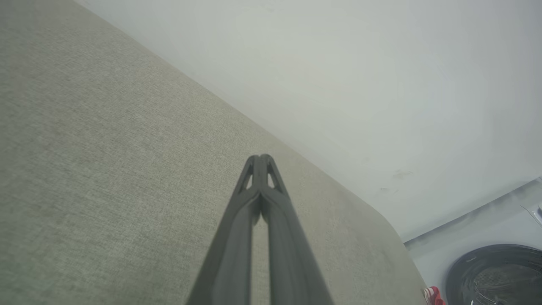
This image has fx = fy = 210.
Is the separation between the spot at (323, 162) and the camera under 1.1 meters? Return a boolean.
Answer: True
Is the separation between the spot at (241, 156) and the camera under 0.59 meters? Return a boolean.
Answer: True
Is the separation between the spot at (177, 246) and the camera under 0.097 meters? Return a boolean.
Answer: False
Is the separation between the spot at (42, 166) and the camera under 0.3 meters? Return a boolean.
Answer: True
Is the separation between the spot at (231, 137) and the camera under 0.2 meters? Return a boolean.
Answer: False
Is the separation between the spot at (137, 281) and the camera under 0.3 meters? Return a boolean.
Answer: True
